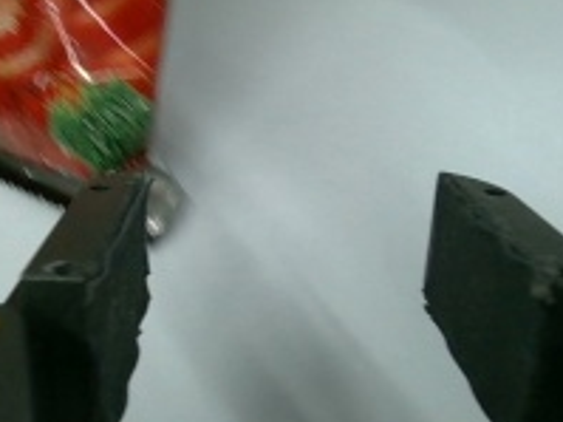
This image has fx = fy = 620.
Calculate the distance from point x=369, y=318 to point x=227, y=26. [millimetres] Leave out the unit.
102

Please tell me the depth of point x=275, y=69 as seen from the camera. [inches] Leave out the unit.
7.1

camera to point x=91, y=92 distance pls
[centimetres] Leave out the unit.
13.7

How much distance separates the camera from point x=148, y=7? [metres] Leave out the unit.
0.131

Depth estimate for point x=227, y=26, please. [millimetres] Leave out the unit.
190

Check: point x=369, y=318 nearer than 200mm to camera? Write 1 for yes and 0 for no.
1

